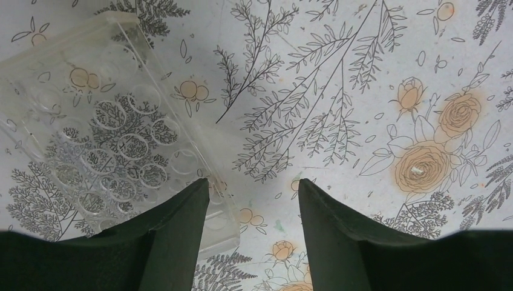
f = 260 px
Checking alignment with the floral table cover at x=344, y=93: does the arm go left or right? Right
